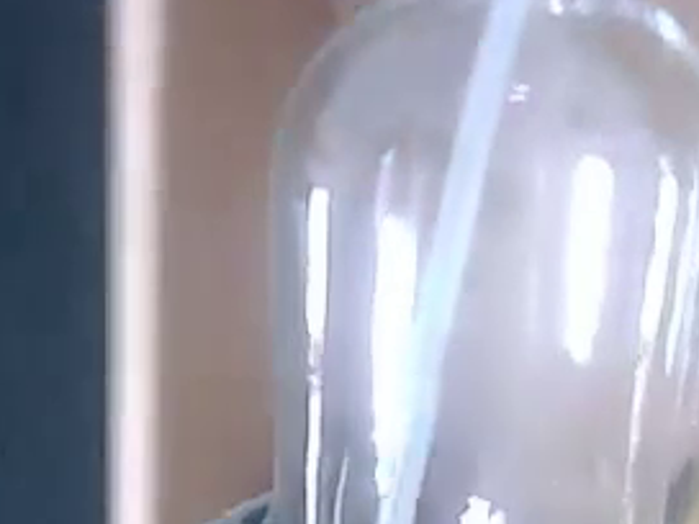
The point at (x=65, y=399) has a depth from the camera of 25 cm.
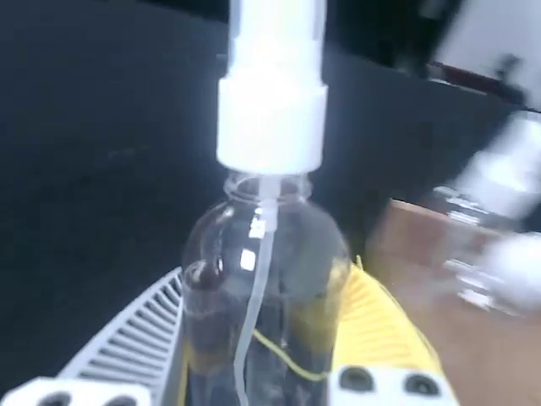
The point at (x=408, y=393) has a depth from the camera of 7 cm.
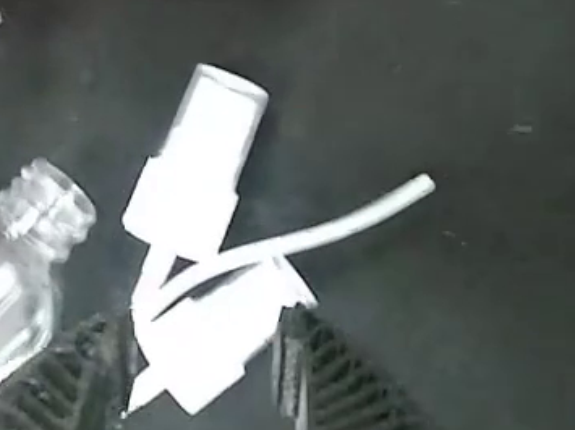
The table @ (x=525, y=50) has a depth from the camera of 19 cm.
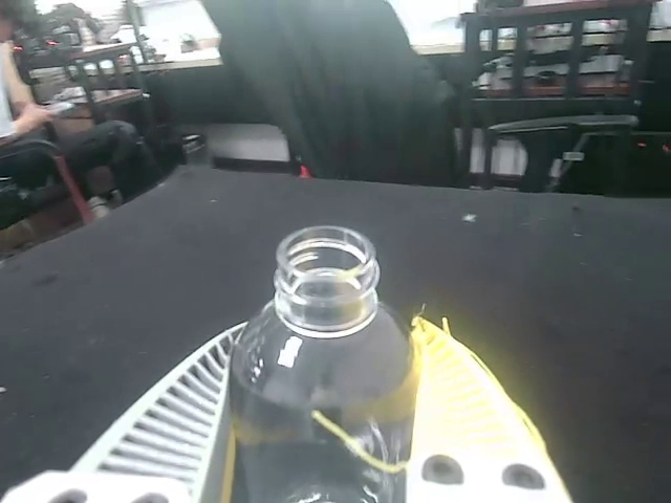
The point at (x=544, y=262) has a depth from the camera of 33 cm.
